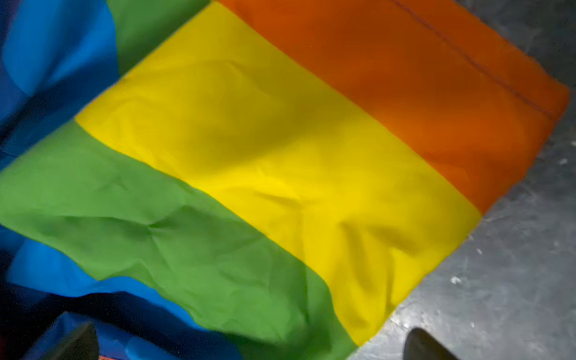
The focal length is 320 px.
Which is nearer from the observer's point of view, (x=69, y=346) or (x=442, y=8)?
(x=69, y=346)

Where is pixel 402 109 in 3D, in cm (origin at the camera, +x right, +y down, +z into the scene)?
(4.1, -2.4, 11.9)

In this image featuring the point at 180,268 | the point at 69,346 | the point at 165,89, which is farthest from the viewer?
the point at 180,268

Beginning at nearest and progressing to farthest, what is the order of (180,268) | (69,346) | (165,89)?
(69,346) < (165,89) < (180,268)

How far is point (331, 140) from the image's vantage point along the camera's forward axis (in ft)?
0.402

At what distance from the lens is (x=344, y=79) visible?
0.120 m

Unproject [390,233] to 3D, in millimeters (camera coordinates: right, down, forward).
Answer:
(39, 19, 130)

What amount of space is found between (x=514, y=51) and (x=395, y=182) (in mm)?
59

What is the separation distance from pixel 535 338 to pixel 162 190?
0.166m

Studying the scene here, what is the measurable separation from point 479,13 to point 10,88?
0.759 ft

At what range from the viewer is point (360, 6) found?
119mm

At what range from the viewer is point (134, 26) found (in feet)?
0.508

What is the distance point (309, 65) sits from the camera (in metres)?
0.120

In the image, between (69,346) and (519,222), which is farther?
(519,222)

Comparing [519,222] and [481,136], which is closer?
[481,136]

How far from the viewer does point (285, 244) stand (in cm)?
14.0

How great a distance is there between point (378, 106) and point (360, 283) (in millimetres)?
66

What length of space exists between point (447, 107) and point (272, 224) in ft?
0.259

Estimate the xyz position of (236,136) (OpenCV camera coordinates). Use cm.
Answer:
(-2.1, -1.6, 12.3)

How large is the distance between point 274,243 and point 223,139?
0.159 feet

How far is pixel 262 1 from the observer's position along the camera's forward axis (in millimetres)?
118

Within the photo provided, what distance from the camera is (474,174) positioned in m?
0.122

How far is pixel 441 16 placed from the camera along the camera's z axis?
120 millimetres
